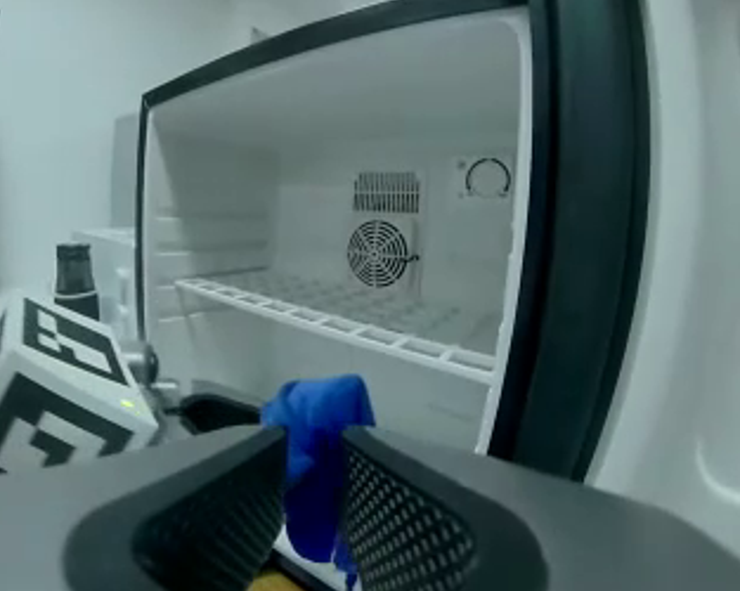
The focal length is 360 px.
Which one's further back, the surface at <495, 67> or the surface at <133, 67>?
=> The surface at <133, 67>
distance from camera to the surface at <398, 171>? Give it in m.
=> 0.410 m
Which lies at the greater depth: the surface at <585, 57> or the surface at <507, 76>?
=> The surface at <507, 76>
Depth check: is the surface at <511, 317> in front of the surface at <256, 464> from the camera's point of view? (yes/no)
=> No
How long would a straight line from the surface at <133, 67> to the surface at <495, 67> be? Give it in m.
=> 1.947 m
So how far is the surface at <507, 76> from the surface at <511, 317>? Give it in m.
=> 0.165 m
